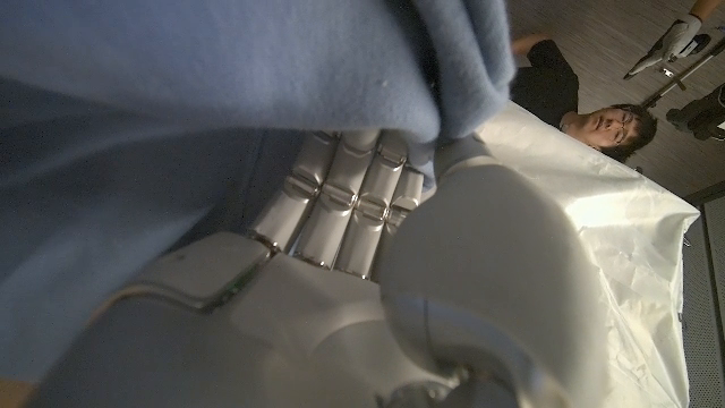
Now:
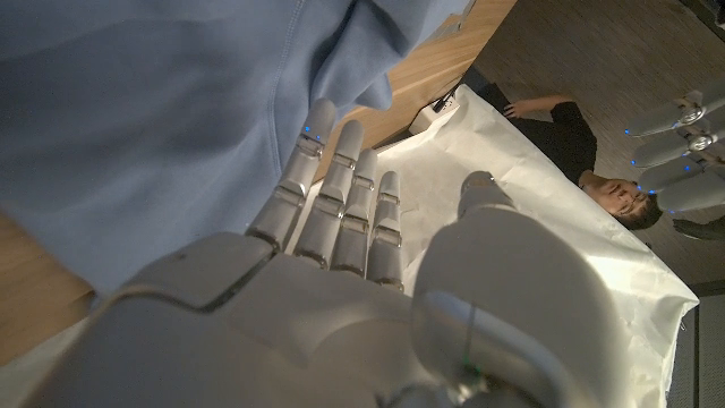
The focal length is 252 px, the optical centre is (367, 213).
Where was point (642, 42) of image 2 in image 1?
out of view
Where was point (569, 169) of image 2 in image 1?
[549, 110]
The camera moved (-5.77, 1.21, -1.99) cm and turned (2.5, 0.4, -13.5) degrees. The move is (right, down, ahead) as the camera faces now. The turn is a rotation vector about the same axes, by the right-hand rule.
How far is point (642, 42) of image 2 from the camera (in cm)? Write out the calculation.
In image 1: out of view, so can't triangulate
Estimated depth ~ 112.0 cm
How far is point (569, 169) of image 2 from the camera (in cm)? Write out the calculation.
In image 1: (549, 110)
Lens distortion: small, but non-square pixels can throw off triangulation
Estimated depth ~ 117.8 cm
